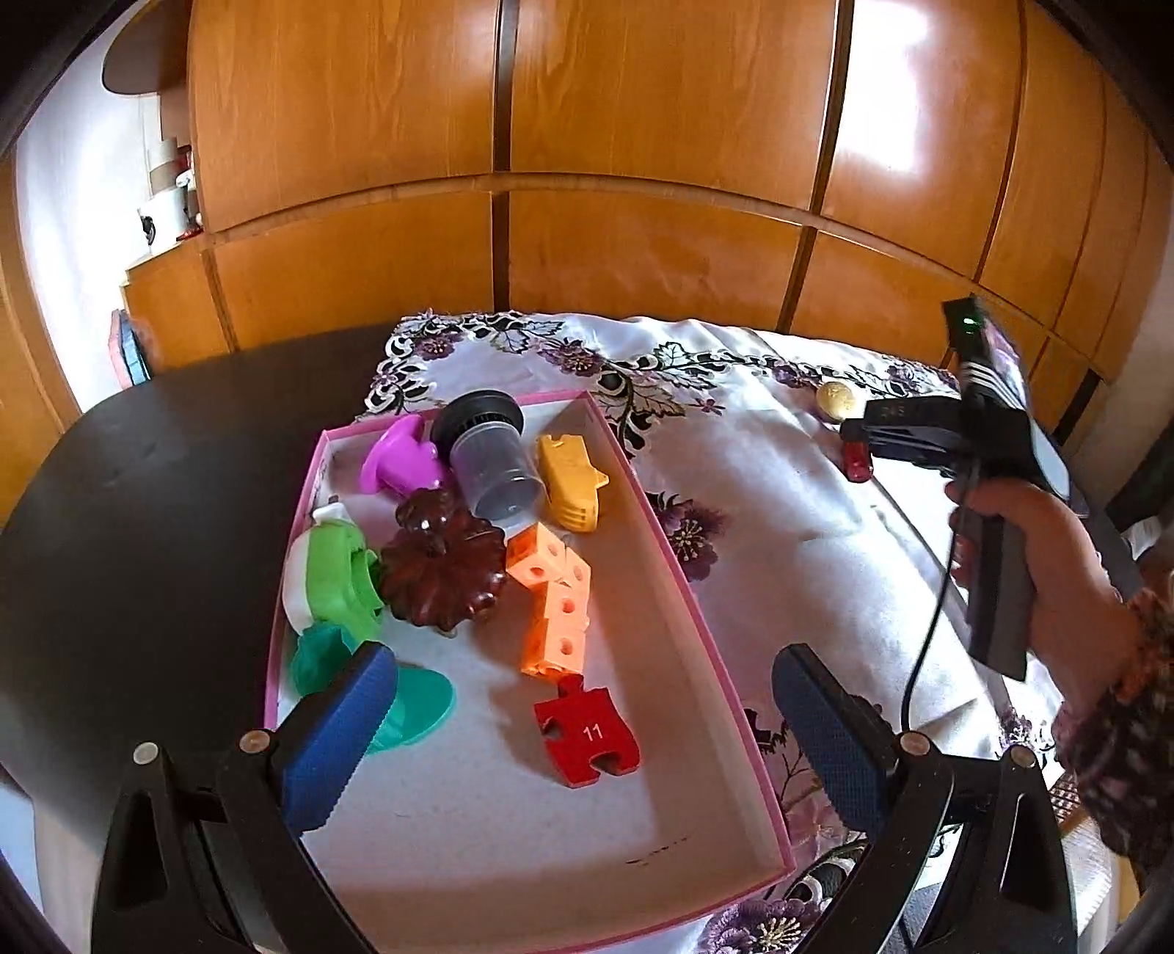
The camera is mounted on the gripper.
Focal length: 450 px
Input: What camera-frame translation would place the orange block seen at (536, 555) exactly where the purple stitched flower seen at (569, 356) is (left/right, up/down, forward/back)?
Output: Right: 0.7 cm, up: 16.2 cm, forward: 20.5 cm
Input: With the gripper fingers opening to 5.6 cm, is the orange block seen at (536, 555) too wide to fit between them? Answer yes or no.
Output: No
